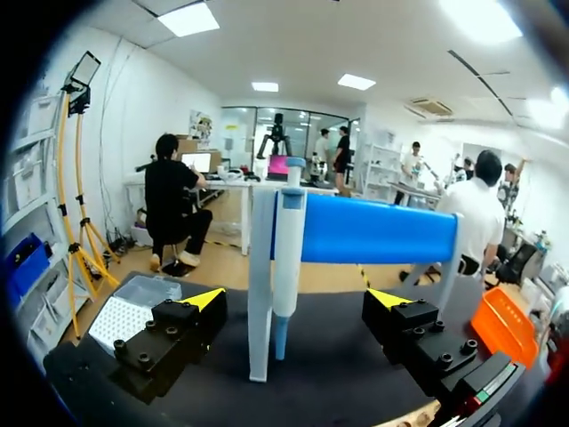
Question: Taking depth into account, what's the distance between point (401,144) and point (308,233)?
A: 5.1 m B: 3.4 m
Answer: A

Question: Is point (401,144) more in the foreground than point (308,233)?
A: Yes B: No
Answer: B

Question: what depth is point (210,231) at
A: 1.6 m B: 2.2 m C: 1.1 m
Answer: B

Question: Which object has the greater depth, point (226,70) or point (149,239)?
A: point (149,239) B: point (226,70)
Answer: B

